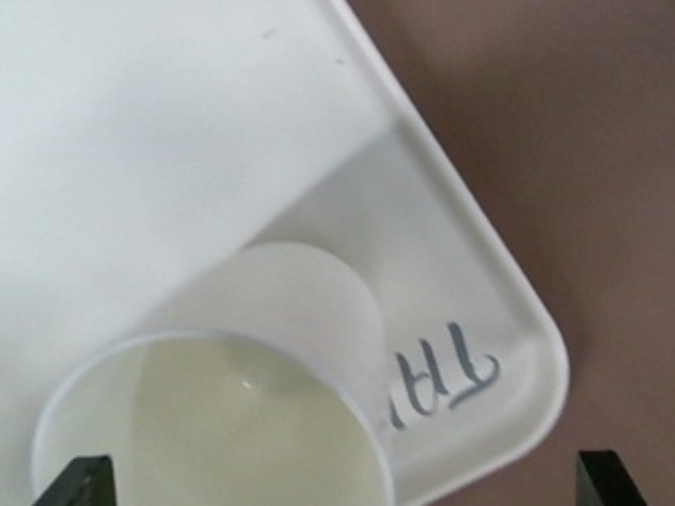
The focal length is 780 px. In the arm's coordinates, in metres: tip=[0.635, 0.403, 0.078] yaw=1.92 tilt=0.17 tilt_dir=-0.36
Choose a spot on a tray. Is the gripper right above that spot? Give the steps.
Tray: pixel (102, 79)
Where the gripper would land: (377, 345)
Gap right in the image ≈ -0.081 m
Gap up in the image ≈ 0.072 m
Image right, in the arm's axes = (cos(yaw), sin(yaw)) = (cos(1.92), sin(1.92)) = (-0.342, 0.940)
Image up, in the arm's axes = (-sin(yaw), cos(yaw)) = (-0.940, -0.342)
Move = gap right · image right + gap up · image up = -0.081 · (-0.342, 0.940) + 0.072 · (-0.940, -0.342) = (-0.040, -0.101) m
Goal = tip + move = (0.635, 0.403) + (-0.040, -0.101) = (0.595, 0.302) m
Distance to move = √((-0.040)² + (-0.101)²) = 0.109 m
Lined up (within 0.02 m)? 0.109 ≥ 0.02, so no
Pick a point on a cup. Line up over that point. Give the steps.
Cup: pixel (241, 428)
Where the gripper would land: (377, 345)
Gap right in the image ≈ -0.041 m
Gap up in the image ≈ -0.028 m
Image right, in the arm's axes = (cos(yaw), sin(yaw)) = (cos(1.92), sin(1.92)) = (-0.342, 0.940)
Image up, in the arm's axes = (-sin(yaw), cos(yaw)) = (-0.940, -0.342)
Move = gap right · image right + gap up · image up = -0.041 · (-0.342, 0.940) + (-0.028) · (-0.940, -0.342) = (0.040, -0.029) m
Goal = tip + move = (0.635, 0.403) + (0.040, -0.029) = (0.675, 0.374) m
Distance to move = √(0.040² + (-0.029)²) = 0.049 m
Lined up before moving (within 0.02 m)? 0.049 ≥ 0.02, so no
